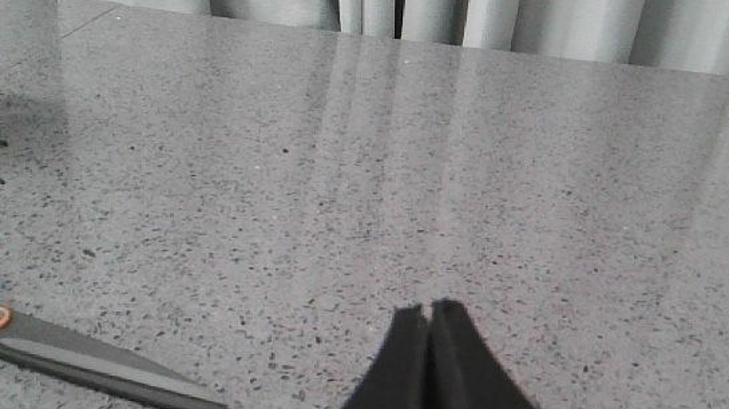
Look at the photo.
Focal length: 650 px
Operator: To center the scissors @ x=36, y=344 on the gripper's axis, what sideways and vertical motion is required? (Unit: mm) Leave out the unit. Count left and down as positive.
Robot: [120, 48]
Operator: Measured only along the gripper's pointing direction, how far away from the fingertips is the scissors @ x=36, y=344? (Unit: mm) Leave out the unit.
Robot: 74
